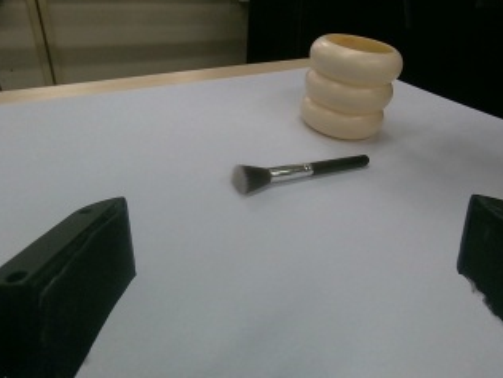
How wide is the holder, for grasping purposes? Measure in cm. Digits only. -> 9.7
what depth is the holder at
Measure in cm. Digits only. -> 36.5
